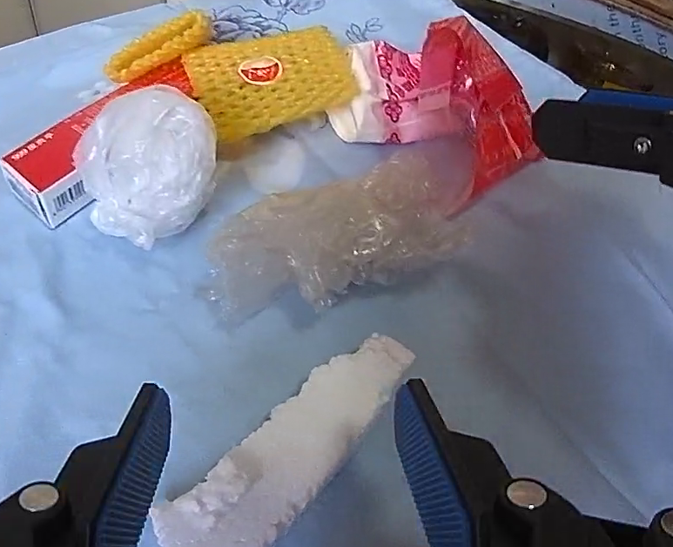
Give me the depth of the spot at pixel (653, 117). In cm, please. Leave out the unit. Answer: 12.2
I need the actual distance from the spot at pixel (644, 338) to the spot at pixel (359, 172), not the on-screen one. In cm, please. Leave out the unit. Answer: 15.3
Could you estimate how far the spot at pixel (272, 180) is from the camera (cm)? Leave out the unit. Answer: 24.8
